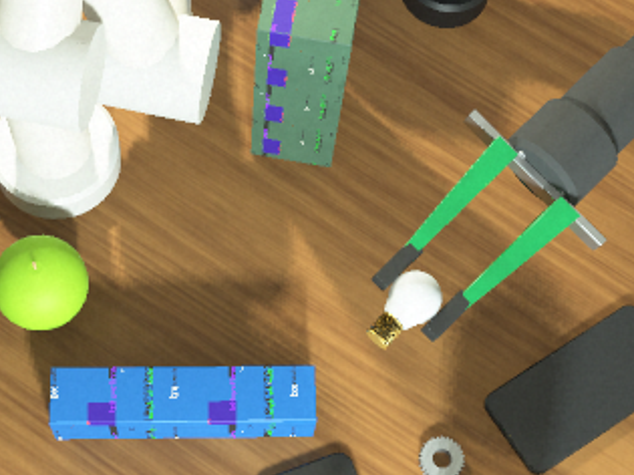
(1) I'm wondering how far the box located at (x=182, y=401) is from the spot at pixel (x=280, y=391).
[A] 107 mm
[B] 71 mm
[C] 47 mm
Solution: B
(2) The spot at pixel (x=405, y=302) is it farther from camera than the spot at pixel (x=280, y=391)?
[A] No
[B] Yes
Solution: A
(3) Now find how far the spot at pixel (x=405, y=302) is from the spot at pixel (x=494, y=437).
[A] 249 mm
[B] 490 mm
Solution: A
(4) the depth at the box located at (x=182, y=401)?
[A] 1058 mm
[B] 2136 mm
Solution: A
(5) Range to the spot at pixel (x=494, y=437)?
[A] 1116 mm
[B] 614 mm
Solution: A
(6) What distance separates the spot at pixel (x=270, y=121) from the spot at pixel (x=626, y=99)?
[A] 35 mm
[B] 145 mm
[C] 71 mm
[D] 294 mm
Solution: D
